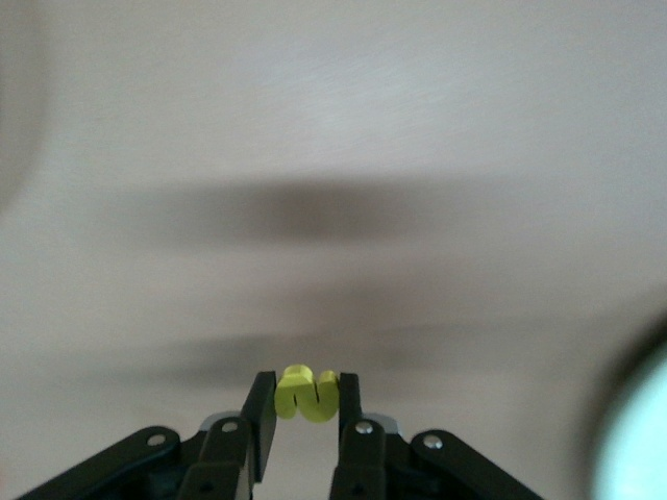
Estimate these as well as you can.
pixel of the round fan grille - can't see any round fan grille
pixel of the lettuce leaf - not in view
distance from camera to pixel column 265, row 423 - 13.5 centimetres
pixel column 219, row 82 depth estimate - 18.2 centimetres
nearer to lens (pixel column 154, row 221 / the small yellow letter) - the small yellow letter
